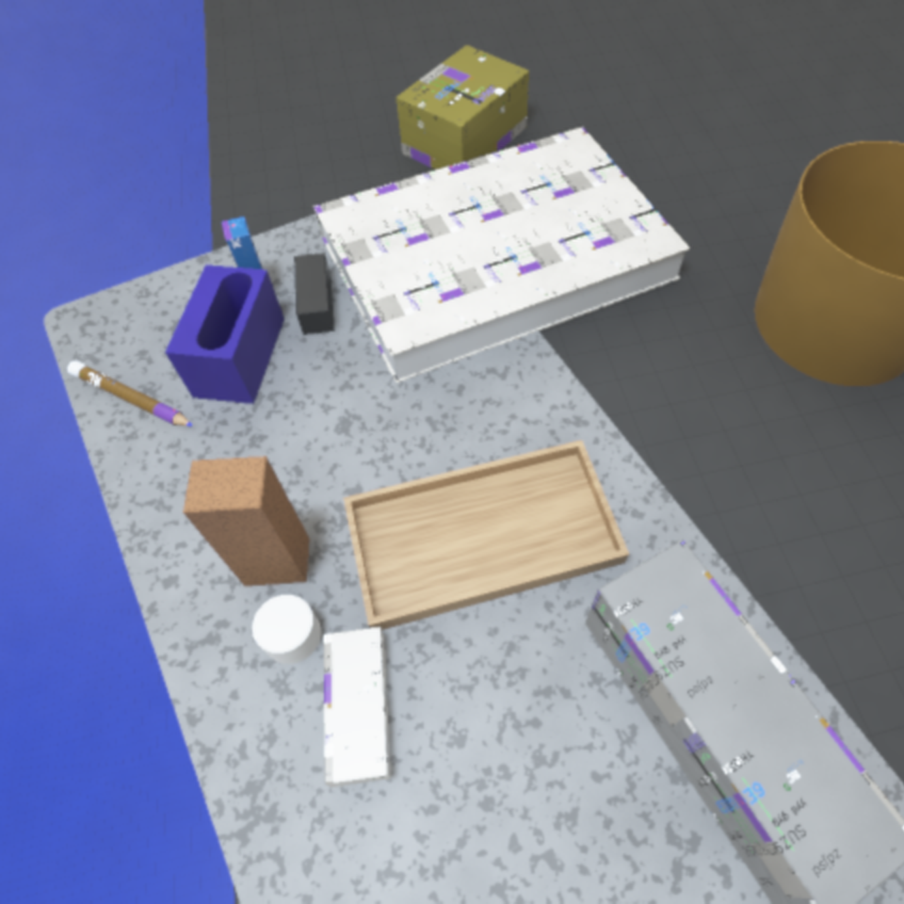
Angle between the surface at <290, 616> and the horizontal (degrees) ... 0 degrees
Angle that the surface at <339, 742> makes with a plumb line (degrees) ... 90 degrees
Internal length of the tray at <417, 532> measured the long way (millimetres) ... 152 mm
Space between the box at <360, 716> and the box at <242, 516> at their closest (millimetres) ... 41 mm
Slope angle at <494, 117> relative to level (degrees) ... 90 degrees
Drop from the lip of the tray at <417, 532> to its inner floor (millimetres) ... 11 mm
